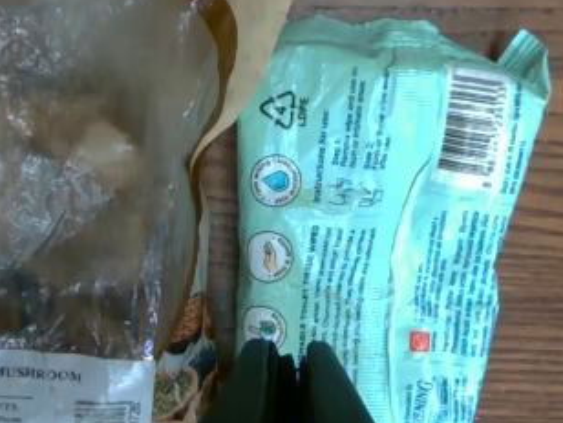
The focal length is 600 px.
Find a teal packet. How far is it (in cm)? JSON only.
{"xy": [388, 123], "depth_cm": 14.5}
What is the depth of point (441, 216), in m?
0.152
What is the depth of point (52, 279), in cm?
13.1
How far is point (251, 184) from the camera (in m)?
0.147
